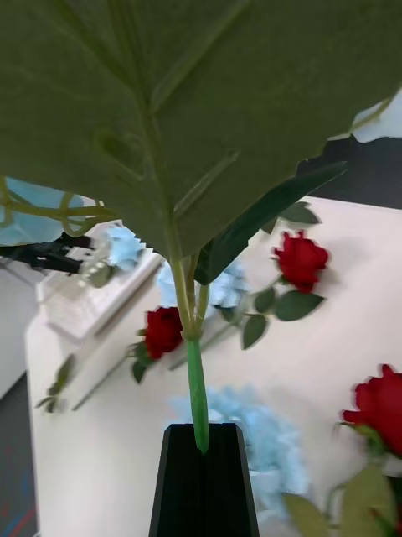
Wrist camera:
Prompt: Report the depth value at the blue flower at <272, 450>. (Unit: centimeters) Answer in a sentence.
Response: The blue flower at <272, 450> sits 33.7 cm from the camera.

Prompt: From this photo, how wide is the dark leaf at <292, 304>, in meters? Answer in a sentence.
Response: For the dark leaf at <292, 304>, the width is 0.039 m.

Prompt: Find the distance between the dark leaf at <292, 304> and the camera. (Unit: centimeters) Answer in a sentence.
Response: From where the picture was taken, the dark leaf at <292, 304> is about 47.8 cm away.

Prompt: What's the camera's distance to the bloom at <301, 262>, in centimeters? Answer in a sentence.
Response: The camera sees the bloom at <301, 262> at a depth of 45.0 cm.

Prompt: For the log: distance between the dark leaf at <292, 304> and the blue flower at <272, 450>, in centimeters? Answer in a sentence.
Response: The distance of the dark leaf at <292, 304> from the blue flower at <272, 450> is about 20.4 cm.

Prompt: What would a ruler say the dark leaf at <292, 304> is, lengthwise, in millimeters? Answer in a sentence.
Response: Along its longest axis, the dark leaf at <292, 304> measures 63 mm.

